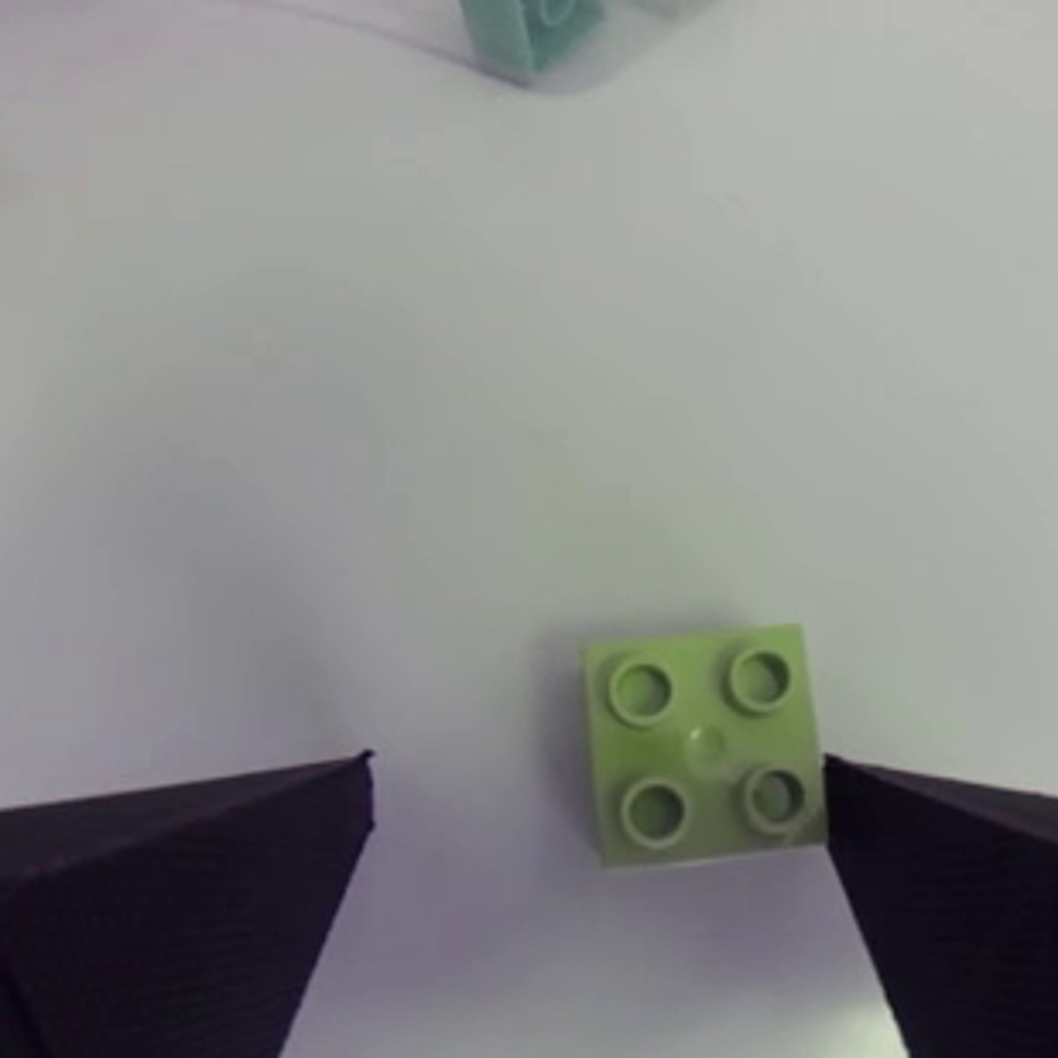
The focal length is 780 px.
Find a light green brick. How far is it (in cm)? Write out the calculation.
Position in the image: (707, 744)
Opposite edges: (587, 756), (815, 735)
Apparent span = sqrt((815 - 587)**2 + (756 - 735)**2) = 229 px
Actual span ~ 3.2 cm
Depth = focal length * actual span / apparent span = 780 * 3.2 / 229 = 10.9 cm
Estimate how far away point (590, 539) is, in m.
0.134
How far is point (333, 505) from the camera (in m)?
0.136
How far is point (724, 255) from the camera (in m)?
0.151
